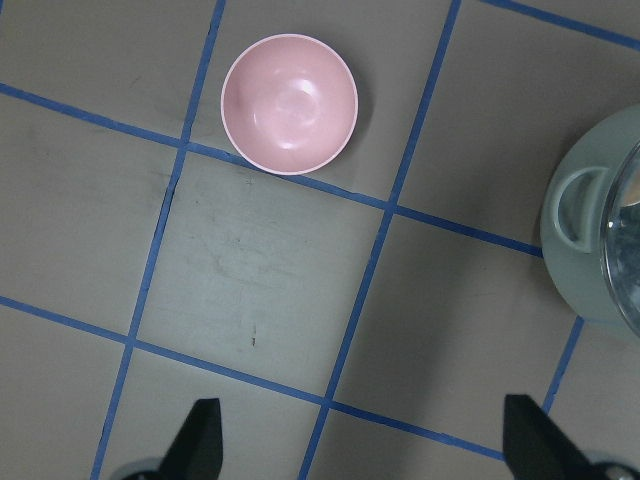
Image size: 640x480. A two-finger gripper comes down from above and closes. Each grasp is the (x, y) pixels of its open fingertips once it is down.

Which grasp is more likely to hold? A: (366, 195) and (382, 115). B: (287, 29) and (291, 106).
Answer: B

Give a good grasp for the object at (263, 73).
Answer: [[231, 153], [289, 113]]

